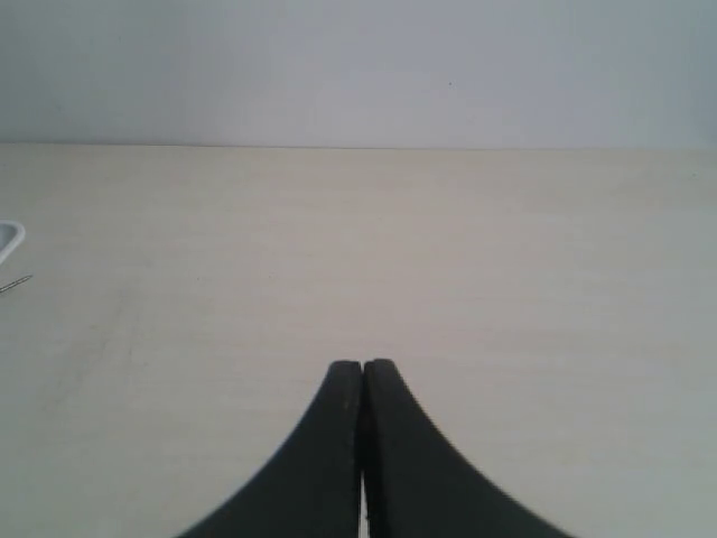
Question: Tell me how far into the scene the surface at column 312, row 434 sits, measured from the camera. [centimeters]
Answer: 8.6 cm.

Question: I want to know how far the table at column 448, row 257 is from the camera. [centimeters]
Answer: 48.4 cm.

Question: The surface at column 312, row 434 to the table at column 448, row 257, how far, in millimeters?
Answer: 409 mm.

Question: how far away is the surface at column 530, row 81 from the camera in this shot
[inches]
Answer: 24.5 in.

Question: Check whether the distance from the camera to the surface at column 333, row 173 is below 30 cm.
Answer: No.

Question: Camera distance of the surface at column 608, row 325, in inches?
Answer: 16.2 in.

